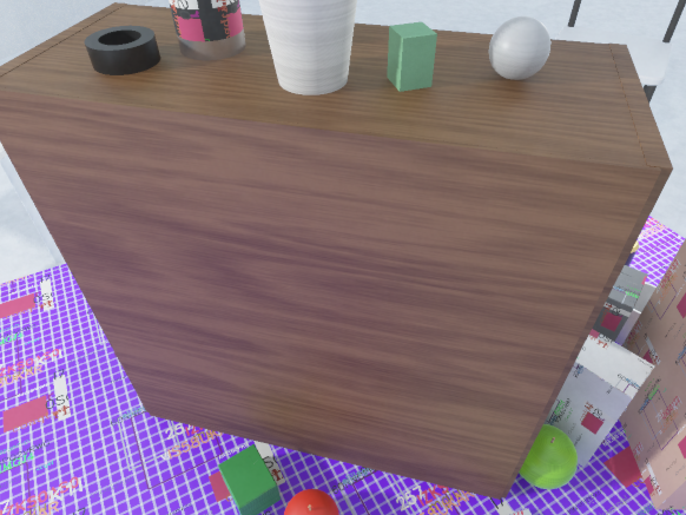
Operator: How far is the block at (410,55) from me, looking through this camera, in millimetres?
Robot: 352 millimetres
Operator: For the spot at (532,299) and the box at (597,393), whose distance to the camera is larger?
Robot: the box at (597,393)
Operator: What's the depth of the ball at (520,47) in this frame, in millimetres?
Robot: 349 millimetres
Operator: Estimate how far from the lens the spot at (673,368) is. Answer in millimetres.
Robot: 570 millimetres
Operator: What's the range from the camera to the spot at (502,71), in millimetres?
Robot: 366 millimetres
